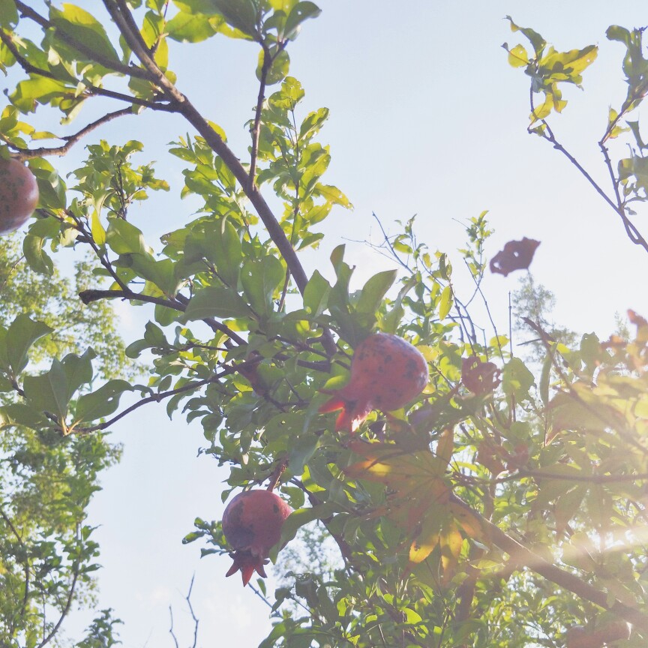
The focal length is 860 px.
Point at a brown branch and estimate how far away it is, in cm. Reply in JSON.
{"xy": [160, 301], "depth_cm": 90.5}
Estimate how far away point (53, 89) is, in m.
0.937
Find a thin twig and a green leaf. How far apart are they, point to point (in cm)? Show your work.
Thin twig: at (154, 400), depth ~ 92.8 cm
Green leaf: at (216, 304), depth ~ 82.8 cm
Difference across the image ~ 12.8 cm
Depth difference = 92.8 - 82.8 = 10.0 cm
Straight-line distance = sqrt(difference across the image**2 + depth difference**2) = sqrt(12.8**2 + 10.0**2) = 16.2 cm
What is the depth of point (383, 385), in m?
0.767
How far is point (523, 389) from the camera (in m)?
0.865
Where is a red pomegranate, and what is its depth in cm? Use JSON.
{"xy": [378, 379], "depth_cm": 76.4}
